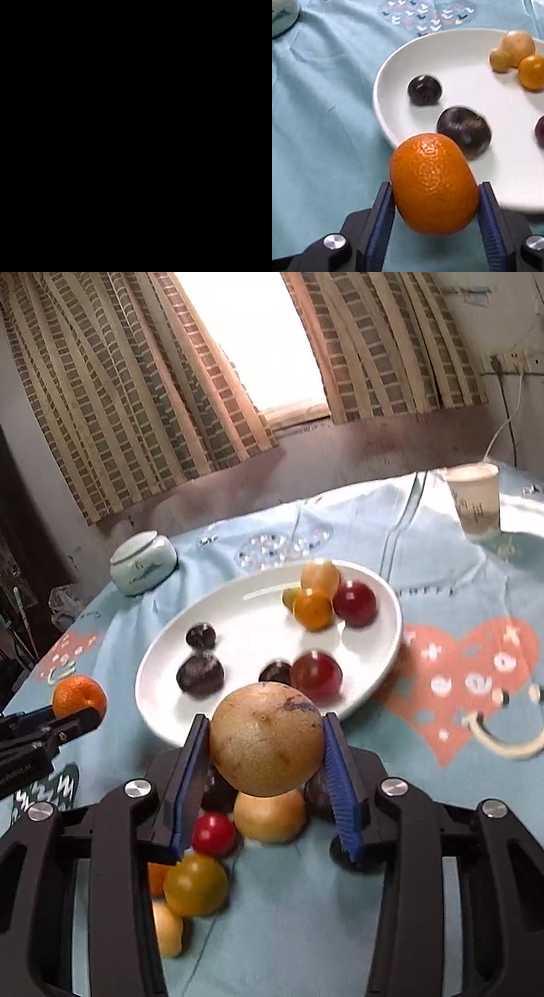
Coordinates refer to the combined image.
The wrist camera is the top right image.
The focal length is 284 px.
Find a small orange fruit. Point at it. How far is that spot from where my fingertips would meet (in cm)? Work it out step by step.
Where the fingertips would meet: at (433, 190), depth ~ 13.1 cm
Small orange fruit: at (534, 72), depth ~ 28.8 cm
Forward = object depth - fingertip depth = 28.8 - 13.1 = 15.7 cm
Right of the fingertips ~ 10.7 cm
Down from the fingertips ~ -8.1 cm
Straight-line distance = sqrt(forward**2 + right**2 + down**2) = sqrt(15.7**2 + 10.7**2 + (-8.1)**2) = 20.7 cm
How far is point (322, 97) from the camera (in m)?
0.290
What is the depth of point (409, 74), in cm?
29.7
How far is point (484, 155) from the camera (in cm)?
23.5
